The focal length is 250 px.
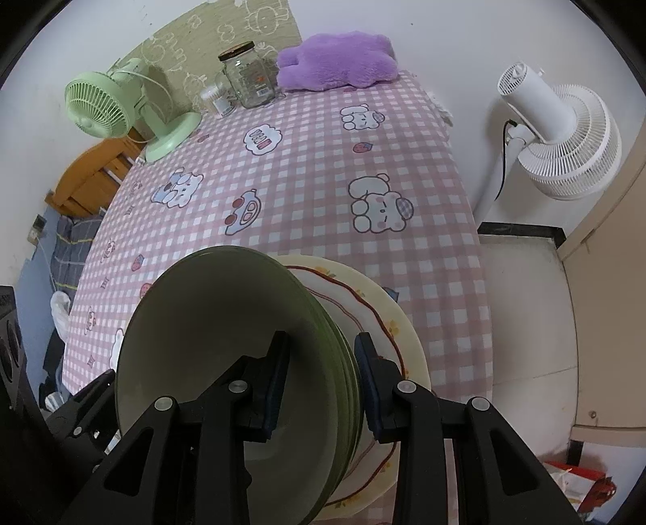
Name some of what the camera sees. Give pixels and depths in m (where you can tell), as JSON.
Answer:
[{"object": "white floor fan", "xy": [557, 133]}, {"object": "cream plate", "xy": [388, 323], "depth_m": 0.147}]

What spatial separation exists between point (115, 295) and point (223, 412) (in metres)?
0.38

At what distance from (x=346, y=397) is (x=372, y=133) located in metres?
0.32

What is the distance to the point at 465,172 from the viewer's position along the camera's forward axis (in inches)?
24.57

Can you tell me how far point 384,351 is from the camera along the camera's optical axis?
13.9 centimetres

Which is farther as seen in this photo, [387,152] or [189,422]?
[387,152]

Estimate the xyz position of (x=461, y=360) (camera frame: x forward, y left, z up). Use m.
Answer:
(0.167, -0.112, -0.066)

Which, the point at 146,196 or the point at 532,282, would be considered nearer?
the point at 146,196

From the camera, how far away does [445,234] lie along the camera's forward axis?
0.21 metres

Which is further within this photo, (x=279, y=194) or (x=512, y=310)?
(x=512, y=310)

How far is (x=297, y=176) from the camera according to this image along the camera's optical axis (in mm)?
284

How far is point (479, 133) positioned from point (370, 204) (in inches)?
21.18

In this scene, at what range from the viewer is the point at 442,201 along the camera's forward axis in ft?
0.74

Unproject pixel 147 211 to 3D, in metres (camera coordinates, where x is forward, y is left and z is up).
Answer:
(0.357, 0.312, 0.119)

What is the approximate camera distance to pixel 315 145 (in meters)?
0.30

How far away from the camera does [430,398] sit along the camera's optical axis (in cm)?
6.9

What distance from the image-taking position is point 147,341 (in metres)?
0.11

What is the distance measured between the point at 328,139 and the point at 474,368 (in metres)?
0.32
